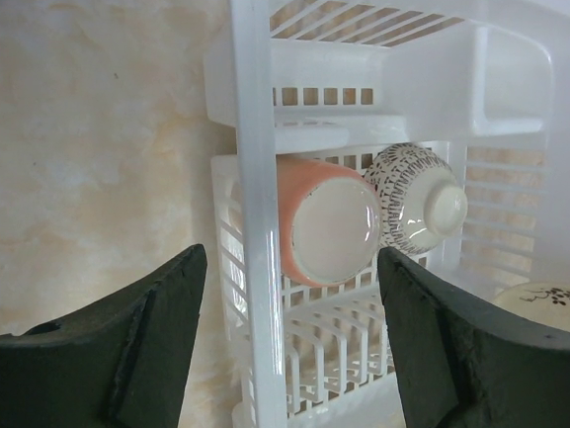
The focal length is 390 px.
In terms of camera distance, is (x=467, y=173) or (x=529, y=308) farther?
(x=467, y=173)

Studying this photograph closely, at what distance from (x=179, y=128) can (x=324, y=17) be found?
5.91 inches

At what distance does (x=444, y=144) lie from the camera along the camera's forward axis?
0.391 m

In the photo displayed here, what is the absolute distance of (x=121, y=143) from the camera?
27.3cm

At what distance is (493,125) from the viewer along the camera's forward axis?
0.961 feet

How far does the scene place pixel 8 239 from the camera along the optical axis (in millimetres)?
253

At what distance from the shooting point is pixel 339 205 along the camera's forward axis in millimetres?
246

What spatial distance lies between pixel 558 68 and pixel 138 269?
0.367 metres

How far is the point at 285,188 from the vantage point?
9.48 inches

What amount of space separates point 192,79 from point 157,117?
38 mm

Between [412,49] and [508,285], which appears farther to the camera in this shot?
[508,285]

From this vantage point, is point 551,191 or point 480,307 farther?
point 551,191

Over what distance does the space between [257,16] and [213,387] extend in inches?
12.20

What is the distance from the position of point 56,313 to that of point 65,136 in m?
0.125

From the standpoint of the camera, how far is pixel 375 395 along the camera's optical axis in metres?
0.452

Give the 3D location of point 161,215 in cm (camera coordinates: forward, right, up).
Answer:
(29.6, -9.4, -0.1)

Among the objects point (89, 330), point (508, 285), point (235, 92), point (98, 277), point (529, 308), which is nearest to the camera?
point (89, 330)

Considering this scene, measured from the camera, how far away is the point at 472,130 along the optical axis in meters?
0.289

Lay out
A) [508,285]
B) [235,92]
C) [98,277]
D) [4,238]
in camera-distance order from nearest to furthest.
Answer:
[235,92] < [4,238] < [98,277] < [508,285]

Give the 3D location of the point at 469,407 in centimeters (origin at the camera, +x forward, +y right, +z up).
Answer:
(7.4, 3.6, -3.7)

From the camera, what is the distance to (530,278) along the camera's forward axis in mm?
361

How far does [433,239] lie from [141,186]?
25.6cm

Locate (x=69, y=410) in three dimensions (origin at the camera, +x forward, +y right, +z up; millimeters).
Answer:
(64, -36, -33)
